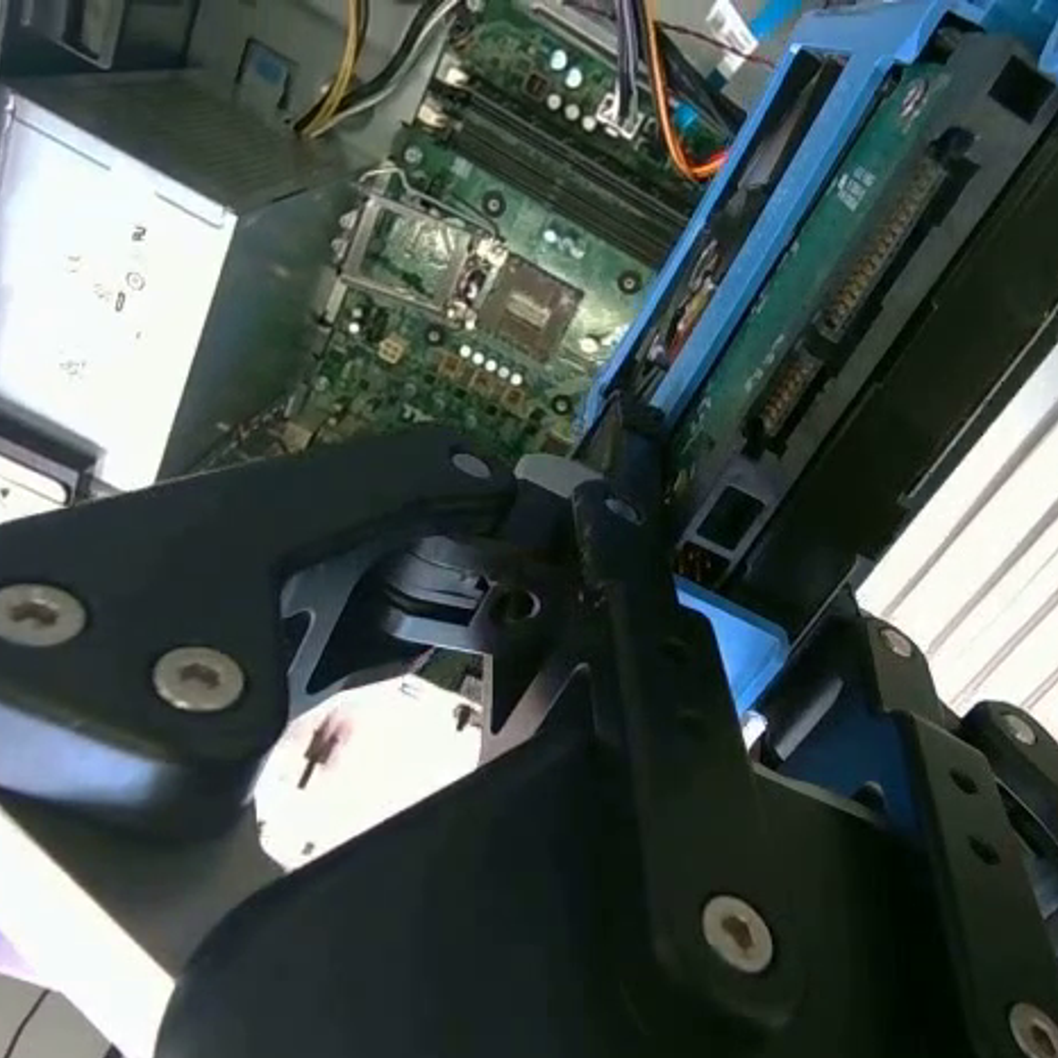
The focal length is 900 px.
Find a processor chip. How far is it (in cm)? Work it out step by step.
Position in the image: (527, 307)
Endpoints: (493, 288), (566, 329)
Span in the image = sqrt((566 - 493)**2 + (329 - 288)**2) = 84 px
True span ~ 4.2 cm
Distance from the camera = focal length * true span / span in the image = 900 * 4.2 / 84 = 45.0 cm
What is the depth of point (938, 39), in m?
0.117
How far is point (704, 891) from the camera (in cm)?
6.8
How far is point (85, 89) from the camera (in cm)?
32.0
